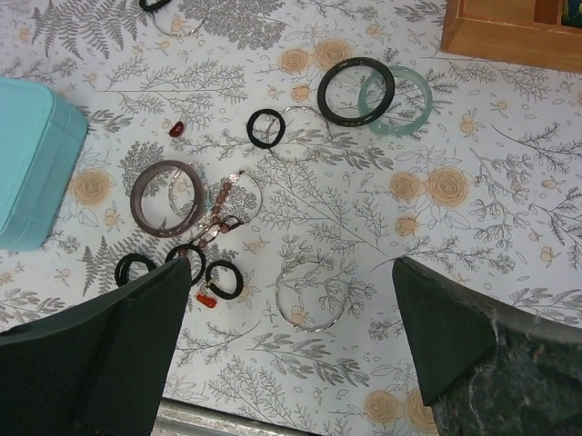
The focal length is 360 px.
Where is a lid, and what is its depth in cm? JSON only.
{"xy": [27, 102], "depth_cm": 32.8}
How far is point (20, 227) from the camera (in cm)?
32.1
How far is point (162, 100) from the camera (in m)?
0.380
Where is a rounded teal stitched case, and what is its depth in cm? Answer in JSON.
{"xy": [43, 131], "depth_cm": 32.3}
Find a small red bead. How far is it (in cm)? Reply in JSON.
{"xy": [176, 131], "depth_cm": 36.6}
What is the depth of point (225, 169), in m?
0.360
